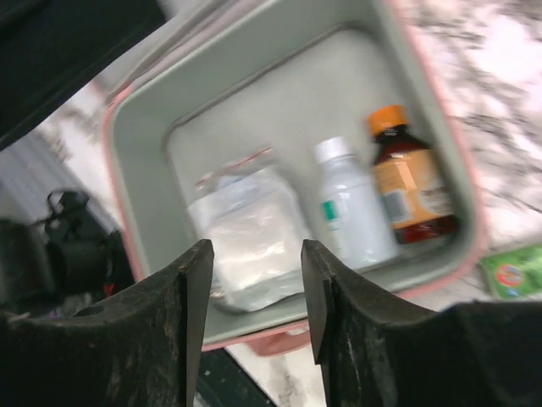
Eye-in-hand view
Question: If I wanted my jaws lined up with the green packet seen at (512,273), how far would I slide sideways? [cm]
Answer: right by 17.4 centimeters

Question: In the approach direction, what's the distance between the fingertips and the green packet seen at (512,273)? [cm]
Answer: 2.5 centimeters

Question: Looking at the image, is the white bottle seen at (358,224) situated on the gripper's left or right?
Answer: right

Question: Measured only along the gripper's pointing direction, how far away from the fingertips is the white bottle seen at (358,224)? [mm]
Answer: 60 millimeters

